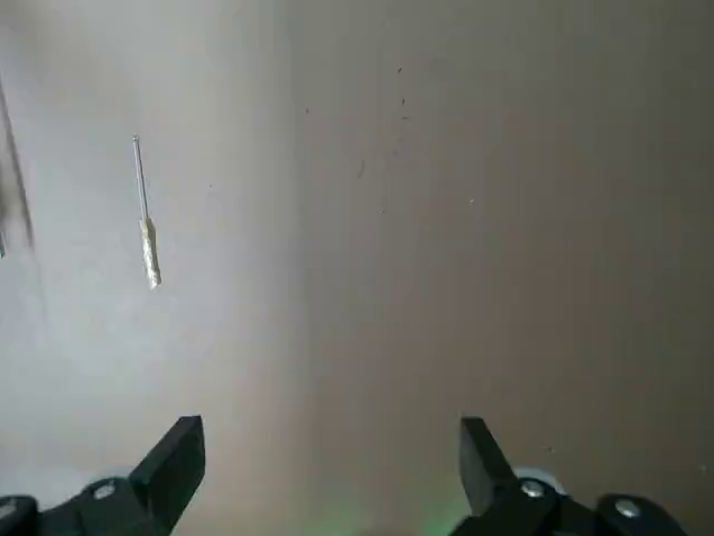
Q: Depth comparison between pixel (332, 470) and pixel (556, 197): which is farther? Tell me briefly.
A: Looks like pixel (332, 470).
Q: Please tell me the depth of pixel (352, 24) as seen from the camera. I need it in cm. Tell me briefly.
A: 51.2cm.
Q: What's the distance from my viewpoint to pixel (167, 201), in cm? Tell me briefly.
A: 56.4cm from the camera.
